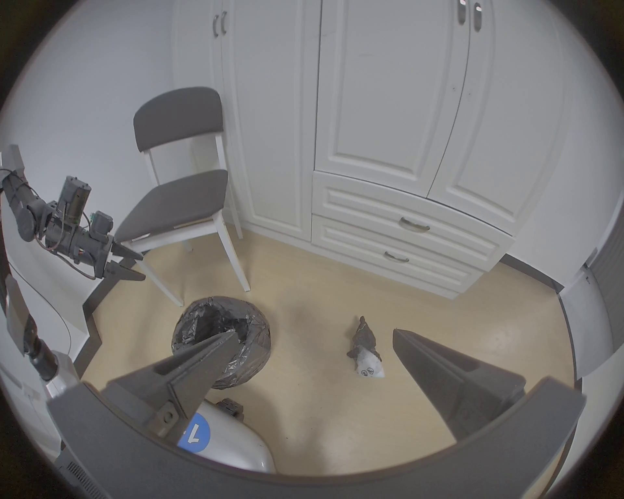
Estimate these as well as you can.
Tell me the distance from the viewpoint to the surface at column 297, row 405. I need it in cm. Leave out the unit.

42.6

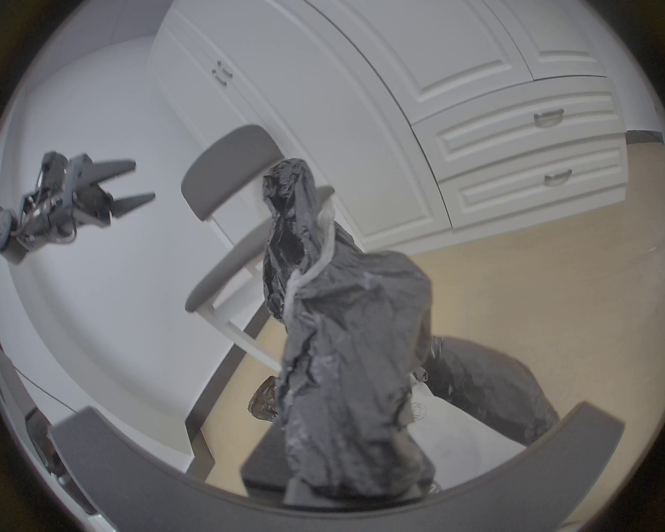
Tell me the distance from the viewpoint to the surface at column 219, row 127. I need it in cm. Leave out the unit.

58.6

